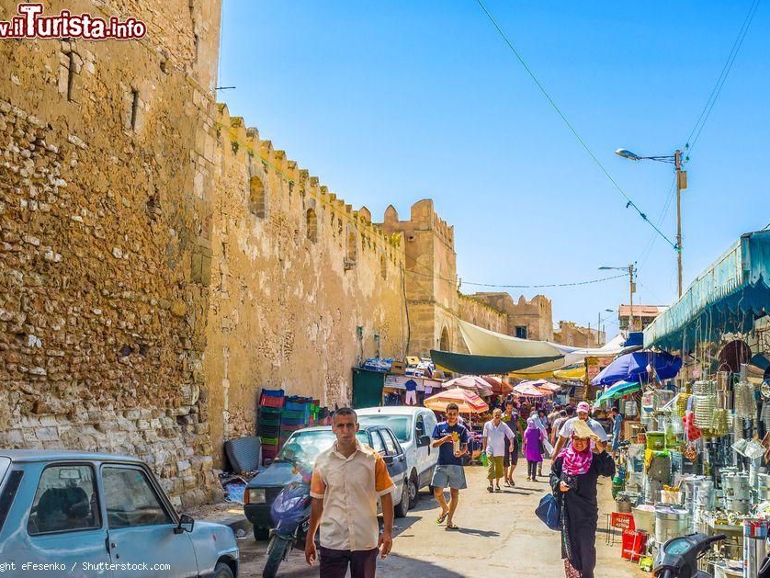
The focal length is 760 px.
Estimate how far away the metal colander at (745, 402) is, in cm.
748.4
